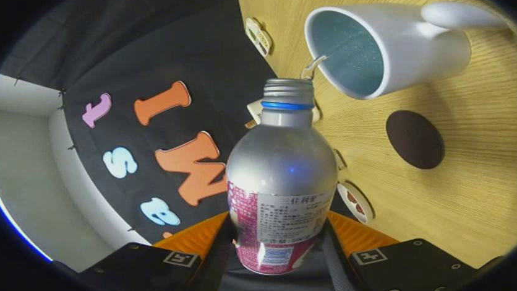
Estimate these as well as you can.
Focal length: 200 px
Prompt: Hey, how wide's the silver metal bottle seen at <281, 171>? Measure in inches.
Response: Probably around 2.4 in.

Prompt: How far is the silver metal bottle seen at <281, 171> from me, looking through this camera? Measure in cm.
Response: Roughly 9.6 cm.

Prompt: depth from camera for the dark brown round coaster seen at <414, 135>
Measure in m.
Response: Somewhere near 0.225 m.

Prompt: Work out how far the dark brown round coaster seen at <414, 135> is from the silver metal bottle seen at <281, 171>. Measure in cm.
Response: Around 23.3 cm.

